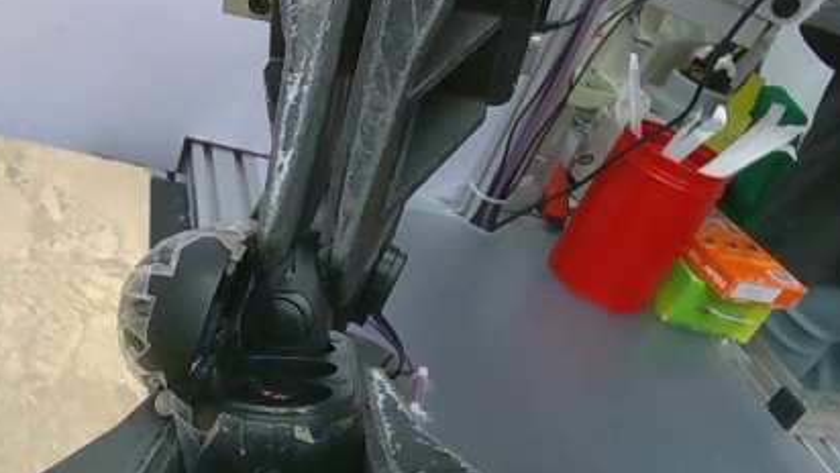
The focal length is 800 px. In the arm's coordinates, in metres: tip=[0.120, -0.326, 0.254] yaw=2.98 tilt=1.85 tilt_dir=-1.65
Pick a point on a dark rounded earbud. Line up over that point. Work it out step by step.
Dark rounded earbud: pixel (286, 302)
Where the gripper would land: (283, 386)
Gap right in the image ≈ -0.005 m
Gap up in the image ≈ -0.004 m
Image right, in the arm's axes = (cos(yaw), sin(yaw)) = (cos(2.98), sin(2.98)) = (-0.987, 0.161)
Image up, in the arm's axes = (-sin(yaw), cos(yaw)) = (-0.161, -0.987)
Move = gap right × image right + gap up × image up = -0.005 × (-0.987, 0.161) + (-0.004) × (-0.161, -0.987) = (0.006, 0.003) m
New position = tip + move = (0.120, -0.326) + (0.006, 0.003) = (0.126, -0.323) m
Length of the move = √(0.006² + 0.003²) = 0.007 m
Lined up before the move (within 0.02 m)? 0.007 < 0.02, so yes
